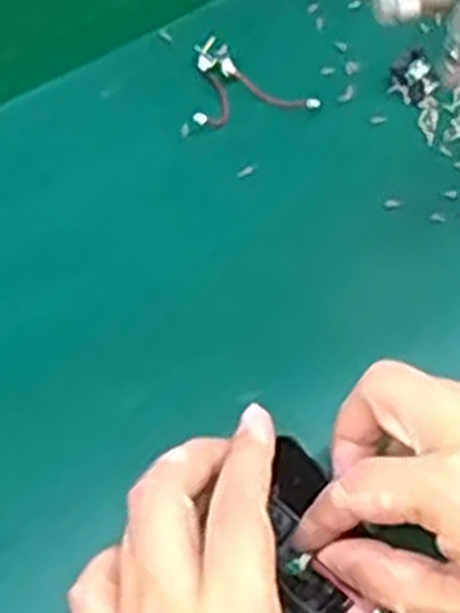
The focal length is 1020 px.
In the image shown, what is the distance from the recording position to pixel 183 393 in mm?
481

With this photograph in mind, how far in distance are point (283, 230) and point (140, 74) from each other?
0.11 m

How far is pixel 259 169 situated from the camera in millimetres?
503

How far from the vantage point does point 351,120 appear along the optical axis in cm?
51.2

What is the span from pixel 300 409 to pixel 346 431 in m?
0.09

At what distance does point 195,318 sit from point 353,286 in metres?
0.08

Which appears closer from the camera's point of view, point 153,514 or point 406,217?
point 153,514

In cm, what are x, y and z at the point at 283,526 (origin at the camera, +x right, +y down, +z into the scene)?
(2.2, 9.0, 41.6)

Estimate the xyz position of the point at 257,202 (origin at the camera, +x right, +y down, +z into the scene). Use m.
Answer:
(0.014, -0.050, 0.499)

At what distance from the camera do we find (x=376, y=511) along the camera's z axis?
360 millimetres

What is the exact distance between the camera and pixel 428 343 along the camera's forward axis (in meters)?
0.49

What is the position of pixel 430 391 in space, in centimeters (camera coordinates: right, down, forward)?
(7.5, 3.2, 37.9)

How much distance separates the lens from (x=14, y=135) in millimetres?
519

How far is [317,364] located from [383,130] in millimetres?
121

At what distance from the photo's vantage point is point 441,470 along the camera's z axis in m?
0.34

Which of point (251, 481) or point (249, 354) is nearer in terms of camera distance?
point (251, 481)

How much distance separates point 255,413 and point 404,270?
13.4 centimetres

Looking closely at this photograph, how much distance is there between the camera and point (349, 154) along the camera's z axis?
0.50 metres

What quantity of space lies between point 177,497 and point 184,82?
23.4 cm

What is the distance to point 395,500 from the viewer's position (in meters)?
0.35
